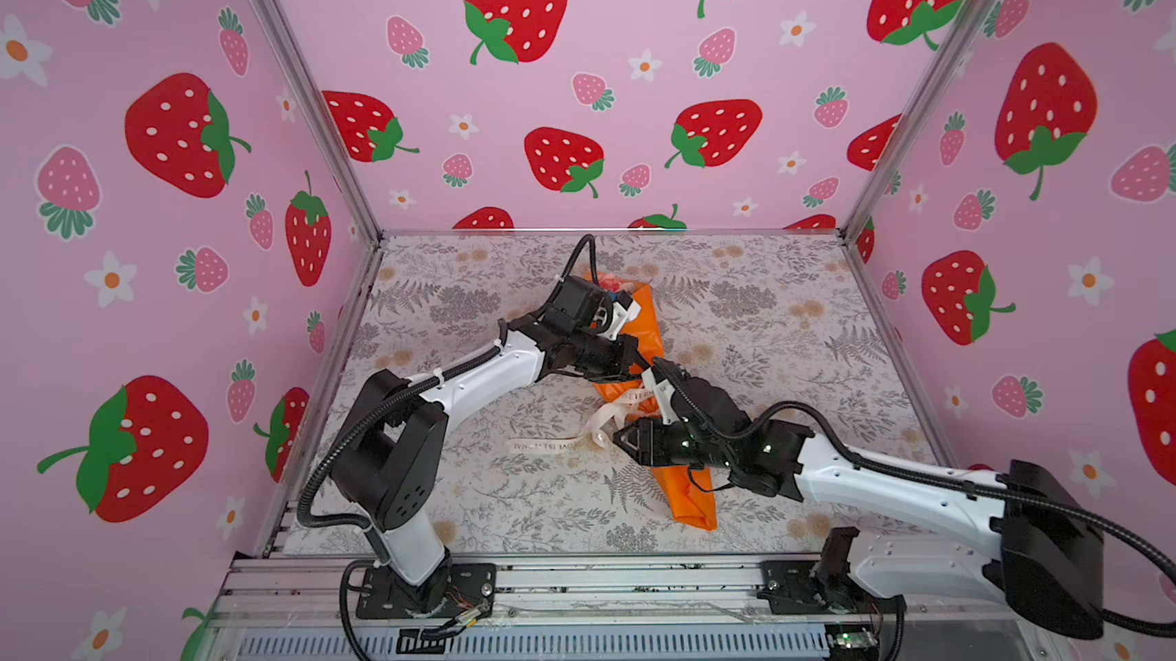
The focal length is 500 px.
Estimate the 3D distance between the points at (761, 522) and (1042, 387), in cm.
46.6
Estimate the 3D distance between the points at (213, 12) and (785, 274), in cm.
117.0
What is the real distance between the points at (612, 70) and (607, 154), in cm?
19.2
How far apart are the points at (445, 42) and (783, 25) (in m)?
0.616
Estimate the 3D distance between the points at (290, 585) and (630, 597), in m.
0.520
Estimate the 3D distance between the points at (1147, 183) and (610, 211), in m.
0.884
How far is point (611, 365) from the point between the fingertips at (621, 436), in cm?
12.1
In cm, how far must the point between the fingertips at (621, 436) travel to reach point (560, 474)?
16.2
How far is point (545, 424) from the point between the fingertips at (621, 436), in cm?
19.0
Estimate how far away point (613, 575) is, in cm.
77.8
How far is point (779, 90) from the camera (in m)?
1.019
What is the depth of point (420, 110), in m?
1.024
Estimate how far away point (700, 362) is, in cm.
100.9
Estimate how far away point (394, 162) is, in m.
1.111
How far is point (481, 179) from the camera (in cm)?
116.3
